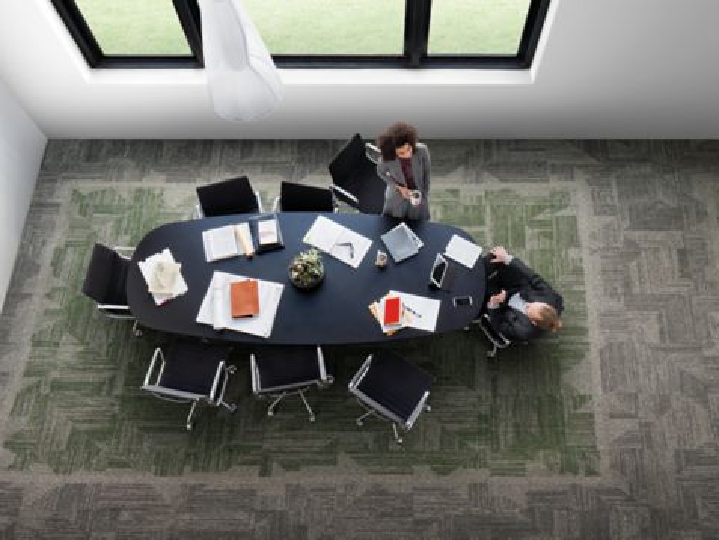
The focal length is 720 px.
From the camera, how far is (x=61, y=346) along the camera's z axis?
5574mm

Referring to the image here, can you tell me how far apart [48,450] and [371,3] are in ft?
13.3

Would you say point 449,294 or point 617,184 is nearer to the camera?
point 449,294

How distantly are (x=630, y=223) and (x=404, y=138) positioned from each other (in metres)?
2.36

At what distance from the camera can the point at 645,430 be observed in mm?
5119

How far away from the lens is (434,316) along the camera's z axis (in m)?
4.62

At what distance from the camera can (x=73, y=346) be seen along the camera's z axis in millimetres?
5568

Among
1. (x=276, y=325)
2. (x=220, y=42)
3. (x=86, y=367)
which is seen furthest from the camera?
(x=86, y=367)

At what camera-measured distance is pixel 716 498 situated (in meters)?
4.90

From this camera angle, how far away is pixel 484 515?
194 inches

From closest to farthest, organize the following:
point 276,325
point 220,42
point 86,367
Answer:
point 220,42 → point 276,325 → point 86,367

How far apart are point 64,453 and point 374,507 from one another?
89.1 inches

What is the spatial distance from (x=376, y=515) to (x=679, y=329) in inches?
105

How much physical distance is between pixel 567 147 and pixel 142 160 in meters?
3.67

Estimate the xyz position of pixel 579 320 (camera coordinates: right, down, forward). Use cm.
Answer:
(169, 39, 548)

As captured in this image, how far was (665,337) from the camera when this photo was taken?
17.7 feet

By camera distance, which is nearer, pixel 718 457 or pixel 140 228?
pixel 718 457

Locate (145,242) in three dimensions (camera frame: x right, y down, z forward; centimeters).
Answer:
(-148, -19, 500)

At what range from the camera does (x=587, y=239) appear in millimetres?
5781

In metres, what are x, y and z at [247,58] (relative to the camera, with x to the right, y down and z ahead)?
(-0.53, -1.02, 3.46)

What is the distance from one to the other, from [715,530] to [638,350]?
1.32 m

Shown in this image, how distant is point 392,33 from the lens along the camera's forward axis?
5554mm

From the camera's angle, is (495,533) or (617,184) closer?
(495,533)
